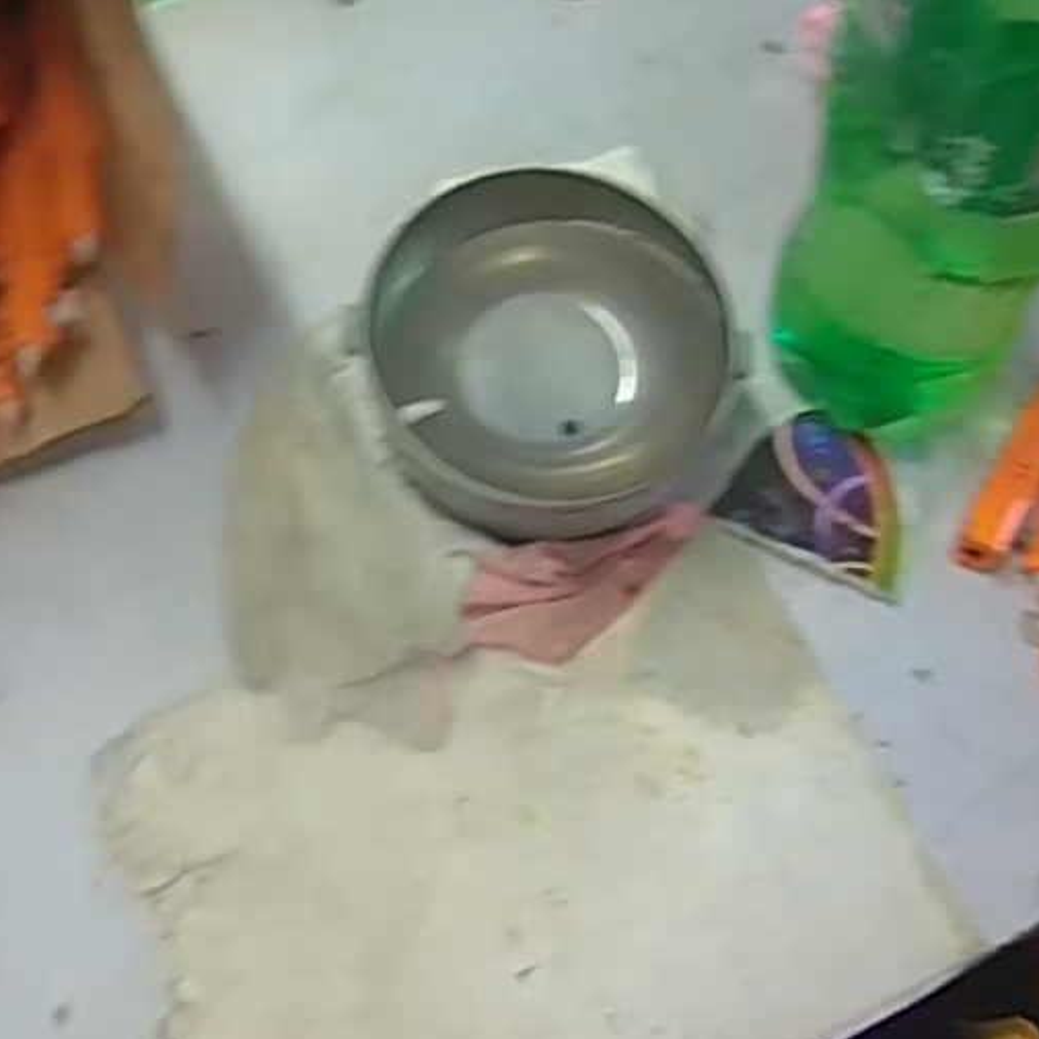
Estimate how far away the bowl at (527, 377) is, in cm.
46.7
